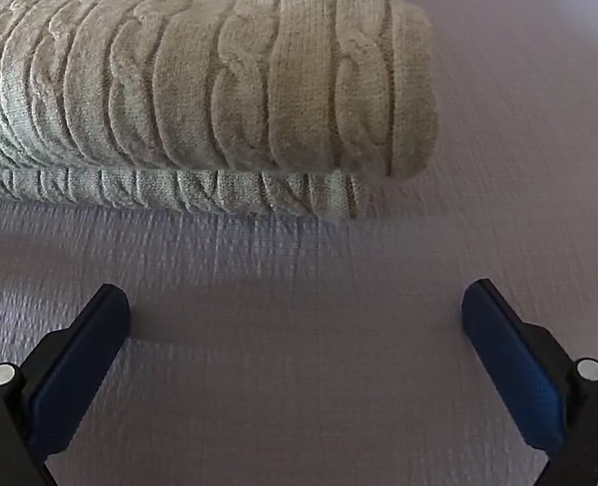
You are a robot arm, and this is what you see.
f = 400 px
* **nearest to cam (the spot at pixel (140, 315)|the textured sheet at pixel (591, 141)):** the spot at pixel (140, 315)
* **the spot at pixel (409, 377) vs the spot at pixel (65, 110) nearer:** the spot at pixel (65, 110)
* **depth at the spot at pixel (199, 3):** 7.7 cm
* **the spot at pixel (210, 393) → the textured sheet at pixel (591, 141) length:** 17.7 cm
